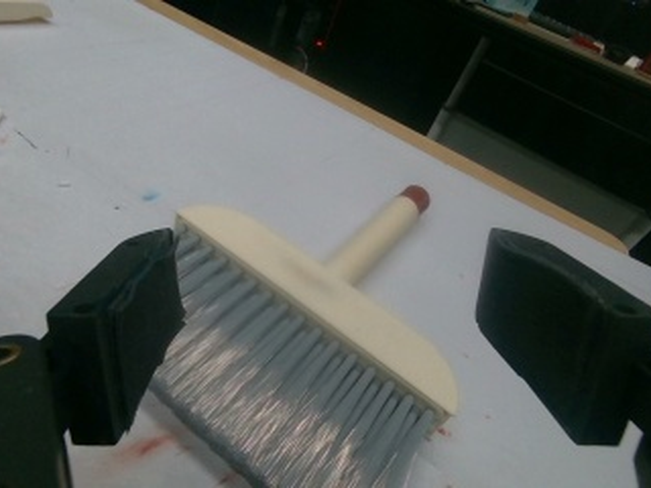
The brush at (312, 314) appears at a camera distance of 20 cm.
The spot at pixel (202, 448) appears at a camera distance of 16 cm.
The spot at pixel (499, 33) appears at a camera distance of 103 cm.
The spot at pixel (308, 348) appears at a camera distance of 20 cm.
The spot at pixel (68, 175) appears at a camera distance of 25 cm.
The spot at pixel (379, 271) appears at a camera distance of 28 cm.
